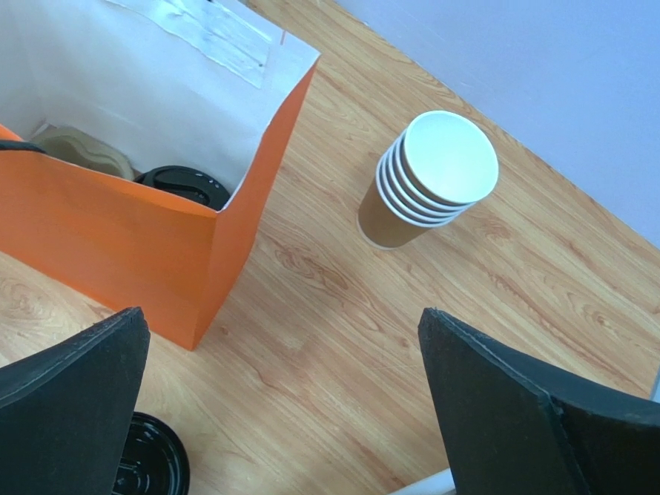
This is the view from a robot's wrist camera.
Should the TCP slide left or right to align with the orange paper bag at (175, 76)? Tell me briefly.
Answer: It's left for the orange paper bag.
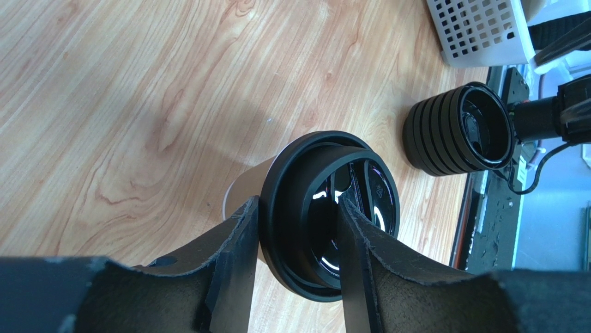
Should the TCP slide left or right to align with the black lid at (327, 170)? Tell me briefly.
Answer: It's right for the black lid at (327, 170).
